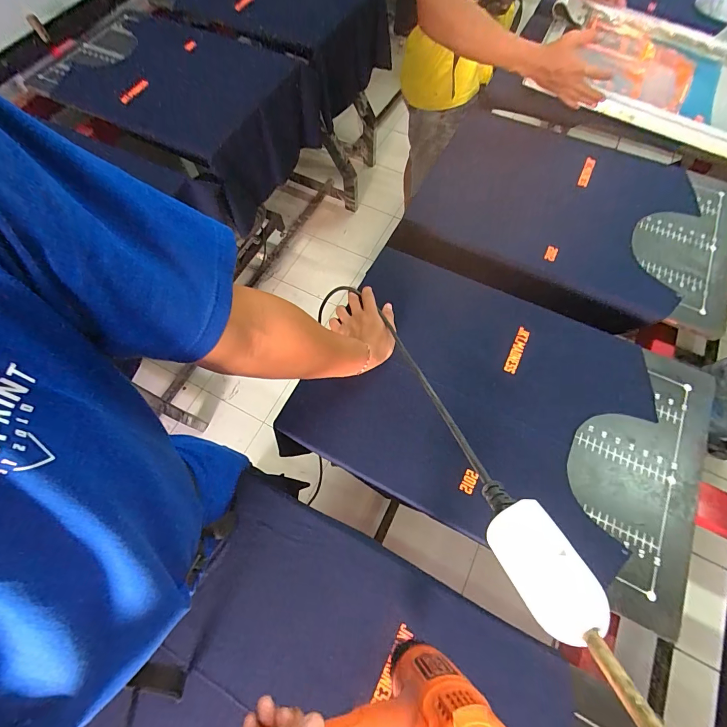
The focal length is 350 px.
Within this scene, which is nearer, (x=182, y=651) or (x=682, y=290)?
(x=182, y=651)

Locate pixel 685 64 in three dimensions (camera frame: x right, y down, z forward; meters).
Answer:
(0.886, -0.824, 0.967)

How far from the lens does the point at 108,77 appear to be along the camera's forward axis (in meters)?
1.077

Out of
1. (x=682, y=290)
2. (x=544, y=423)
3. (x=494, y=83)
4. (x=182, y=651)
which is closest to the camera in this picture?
(x=182, y=651)

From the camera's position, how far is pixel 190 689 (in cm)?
42.5

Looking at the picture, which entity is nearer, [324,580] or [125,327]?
[125,327]

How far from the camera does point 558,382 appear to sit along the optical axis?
56.9 cm

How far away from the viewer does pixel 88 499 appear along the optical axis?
0.209 meters

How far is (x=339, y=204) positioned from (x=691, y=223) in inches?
66.41

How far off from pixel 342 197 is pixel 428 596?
1996 mm

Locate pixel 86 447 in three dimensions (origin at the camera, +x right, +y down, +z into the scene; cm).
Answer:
(-16.8, 5.1, 21.3)

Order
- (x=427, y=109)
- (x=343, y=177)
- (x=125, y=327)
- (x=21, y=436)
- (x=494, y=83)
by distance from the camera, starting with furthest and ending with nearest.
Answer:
(x=343, y=177) > (x=427, y=109) > (x=494, y=83) > (x=125, y=327) > (x=21, y=436)

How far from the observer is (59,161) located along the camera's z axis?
186 mm

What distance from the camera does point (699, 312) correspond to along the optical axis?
24.45 inches

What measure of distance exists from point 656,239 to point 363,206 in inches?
64.51

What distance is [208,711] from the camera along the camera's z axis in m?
0.417

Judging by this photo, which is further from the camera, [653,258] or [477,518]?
[653,258]

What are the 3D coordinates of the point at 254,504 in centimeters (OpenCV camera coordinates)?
(-15.6, 20.0, 50.2)

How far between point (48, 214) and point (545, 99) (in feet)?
3.476

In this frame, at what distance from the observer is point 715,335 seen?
617mm

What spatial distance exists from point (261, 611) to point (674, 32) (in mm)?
1597

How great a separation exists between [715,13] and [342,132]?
5.507 feet

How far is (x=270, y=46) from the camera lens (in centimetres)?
116.4
